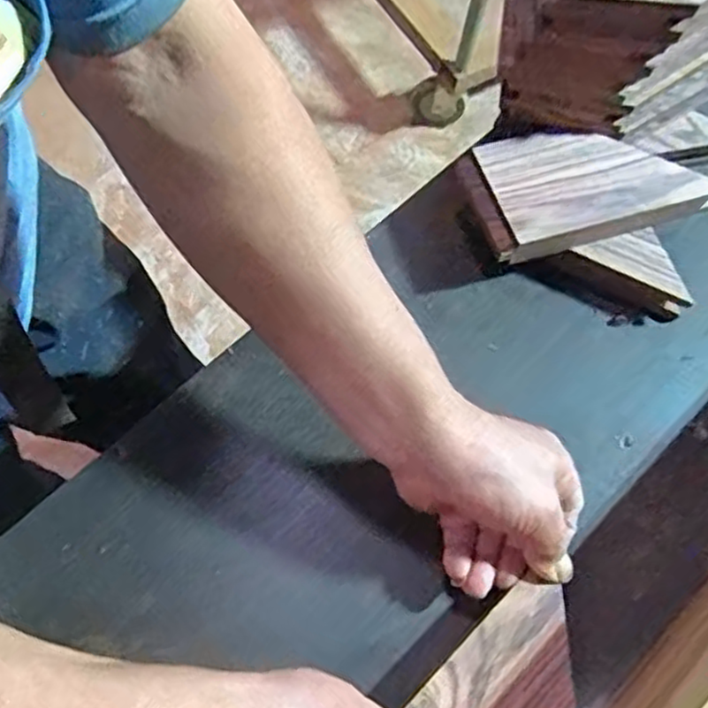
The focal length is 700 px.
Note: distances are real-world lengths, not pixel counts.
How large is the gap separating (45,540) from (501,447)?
27.1cm

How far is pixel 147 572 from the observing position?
1.356 ft

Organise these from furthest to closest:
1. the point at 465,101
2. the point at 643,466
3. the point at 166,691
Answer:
the point at 465,101, the point at 643,466, the point at 166,691

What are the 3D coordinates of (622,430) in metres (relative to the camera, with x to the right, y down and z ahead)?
(0.174, 0.052, 0.475)

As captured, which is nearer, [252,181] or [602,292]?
[252,181]

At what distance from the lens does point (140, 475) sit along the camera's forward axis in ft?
1.439

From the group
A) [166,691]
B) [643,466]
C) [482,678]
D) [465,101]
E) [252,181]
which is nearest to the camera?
[166,691]

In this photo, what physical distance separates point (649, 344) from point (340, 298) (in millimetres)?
261

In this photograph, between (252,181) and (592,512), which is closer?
(252,181)

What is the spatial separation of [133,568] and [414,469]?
185 millimetres

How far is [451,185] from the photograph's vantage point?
0.505 meters

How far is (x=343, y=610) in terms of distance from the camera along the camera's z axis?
416 millimetres

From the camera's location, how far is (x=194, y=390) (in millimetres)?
466

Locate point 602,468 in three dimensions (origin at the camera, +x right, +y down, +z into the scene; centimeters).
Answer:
(15.8, 7.5, 46.5)

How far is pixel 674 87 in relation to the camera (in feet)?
1.700

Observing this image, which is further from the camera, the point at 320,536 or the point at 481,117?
the point at 481,117

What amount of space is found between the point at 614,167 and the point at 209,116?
29.9 centimetres

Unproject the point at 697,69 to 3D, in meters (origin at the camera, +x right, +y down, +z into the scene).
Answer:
(0.230, -0.190, 0.520)

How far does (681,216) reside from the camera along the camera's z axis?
0.517m

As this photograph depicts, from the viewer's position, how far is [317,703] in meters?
0.316

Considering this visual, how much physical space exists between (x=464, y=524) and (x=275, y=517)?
118 mm

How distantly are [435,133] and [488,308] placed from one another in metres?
1.182

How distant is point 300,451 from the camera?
0.460 m
